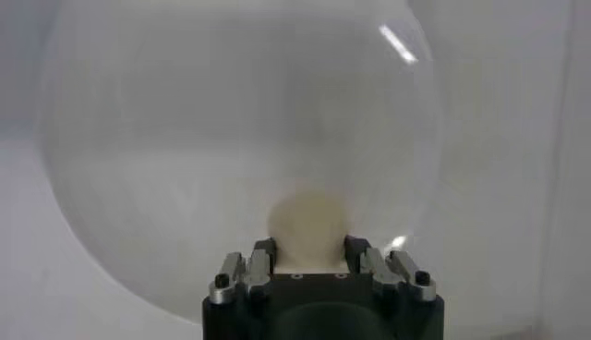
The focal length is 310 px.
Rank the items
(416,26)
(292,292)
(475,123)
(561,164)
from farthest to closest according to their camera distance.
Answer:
1. (561,164)
2. (475,123)
3. (416,26)
4. (292,292)

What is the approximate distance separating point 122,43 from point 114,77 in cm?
2.4

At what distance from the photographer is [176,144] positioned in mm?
241

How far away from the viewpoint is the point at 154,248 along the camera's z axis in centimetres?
24.5

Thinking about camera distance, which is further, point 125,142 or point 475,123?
point 475,123

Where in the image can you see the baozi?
[309,224]

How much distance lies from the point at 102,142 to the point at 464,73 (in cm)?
33.0

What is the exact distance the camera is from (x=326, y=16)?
250 mm

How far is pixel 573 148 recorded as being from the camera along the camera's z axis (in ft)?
1.12

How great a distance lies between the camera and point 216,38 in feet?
0.78

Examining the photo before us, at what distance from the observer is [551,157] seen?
0.35 m

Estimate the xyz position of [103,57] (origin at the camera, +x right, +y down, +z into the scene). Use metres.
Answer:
(-0.137, -0.083, 0.212)

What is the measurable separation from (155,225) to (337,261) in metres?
0.15

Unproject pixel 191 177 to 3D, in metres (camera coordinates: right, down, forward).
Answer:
(-0.087, 0.002, 0.248)

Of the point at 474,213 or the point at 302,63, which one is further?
the point at 474,213

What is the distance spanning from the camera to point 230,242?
0.863ft

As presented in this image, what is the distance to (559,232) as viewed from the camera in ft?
1.18

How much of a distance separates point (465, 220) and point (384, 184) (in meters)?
0.12
